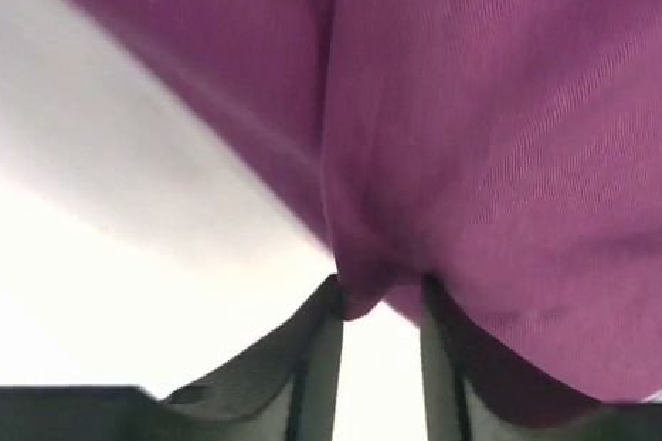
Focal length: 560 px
Would a 30 millimeters advance of the TCP along its approach vector fall short of the deep-purple cloth at (537, 88)?
No

What is the lateral distance, with direction, from the gripper tips to the deep-purple cloth at (537, 88)?
Right by 35 millimeters

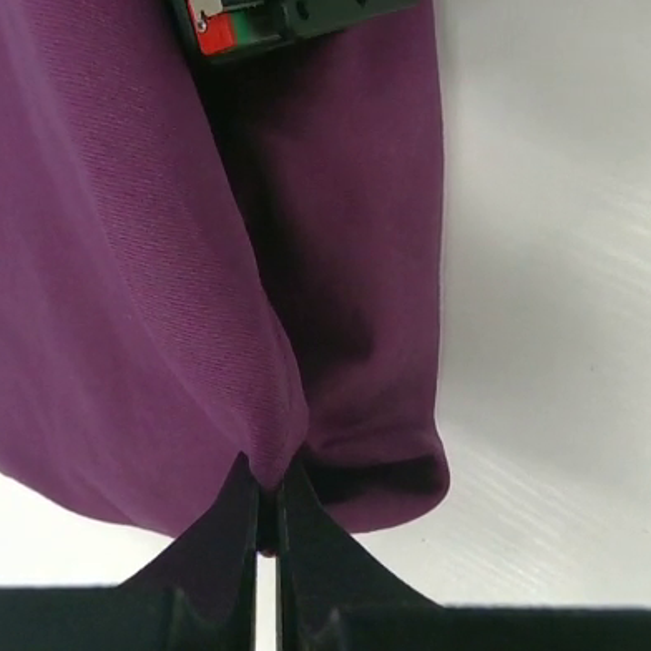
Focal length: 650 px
What is the lateral distance, with direction, from the gripper tips to the purple cloth at (195, 271)?
Left by 15 millimeters

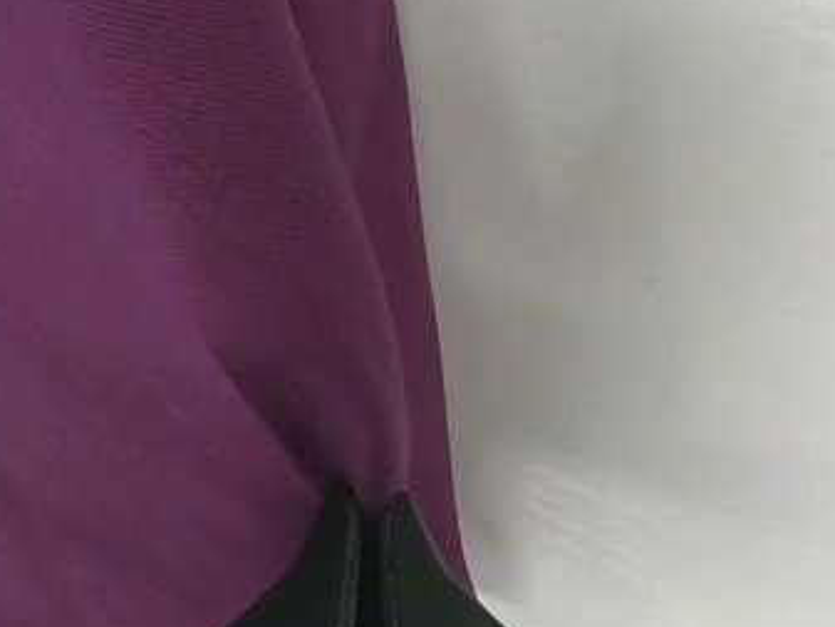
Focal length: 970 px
What is the lateral distance, with direction, from the gripper tips to the purple cloth at (3, 283)?
Left by 62 millimeters

